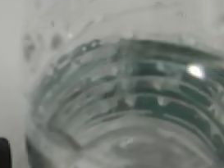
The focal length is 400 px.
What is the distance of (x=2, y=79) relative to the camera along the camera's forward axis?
8.67 inches

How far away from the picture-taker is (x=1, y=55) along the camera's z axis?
234mm

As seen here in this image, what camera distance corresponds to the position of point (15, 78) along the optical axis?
22.3 cm

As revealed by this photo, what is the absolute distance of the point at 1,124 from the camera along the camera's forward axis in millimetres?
198
